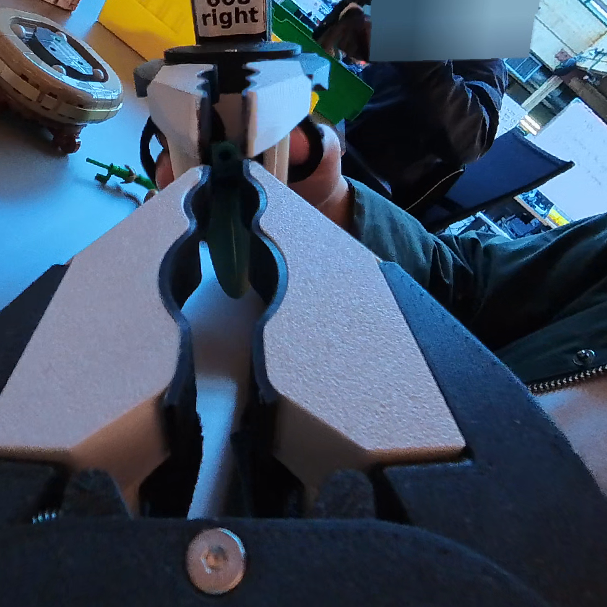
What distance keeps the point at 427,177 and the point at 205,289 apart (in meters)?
0.947

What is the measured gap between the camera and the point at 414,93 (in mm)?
981

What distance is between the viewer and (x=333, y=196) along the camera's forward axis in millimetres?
317

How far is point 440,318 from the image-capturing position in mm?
89

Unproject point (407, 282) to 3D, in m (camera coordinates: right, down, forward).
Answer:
(0.018, -0.005, 0.096)

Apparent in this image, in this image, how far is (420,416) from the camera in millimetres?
75

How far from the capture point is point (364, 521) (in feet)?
0.198

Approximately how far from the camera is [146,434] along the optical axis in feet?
0.235

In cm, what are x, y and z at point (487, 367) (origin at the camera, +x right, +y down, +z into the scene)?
(2.7, 0.8, 8.3)

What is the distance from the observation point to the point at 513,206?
4653 mm

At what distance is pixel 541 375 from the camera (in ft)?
1.147

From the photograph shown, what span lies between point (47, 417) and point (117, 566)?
0.024m

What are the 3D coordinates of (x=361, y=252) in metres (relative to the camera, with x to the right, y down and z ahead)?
(0.011, -0.011, 0.101)

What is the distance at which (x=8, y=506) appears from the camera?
0.059 meters
